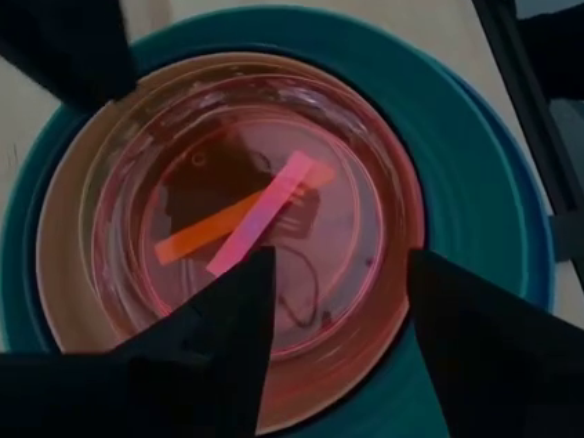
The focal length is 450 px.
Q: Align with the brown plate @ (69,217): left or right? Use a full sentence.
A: To grasp the brown plate @ (69,217), the jaws have to slide left.
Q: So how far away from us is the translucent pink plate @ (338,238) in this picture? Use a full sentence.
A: The distance between the lens and the translucent pink plate @ (338,238) is 21.9 centimeters.
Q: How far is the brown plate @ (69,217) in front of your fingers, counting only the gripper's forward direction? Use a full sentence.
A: Only counting the approach direction, the brown plate @ (69,217) is forward of the fingertip plane by 11.1 centimeters.
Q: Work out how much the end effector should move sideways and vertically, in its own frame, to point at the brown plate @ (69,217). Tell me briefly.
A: Move 13.1 centimeters to the left and 3.3 centimeters down.
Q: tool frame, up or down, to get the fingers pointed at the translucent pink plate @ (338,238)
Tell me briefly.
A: The gripper should go down.
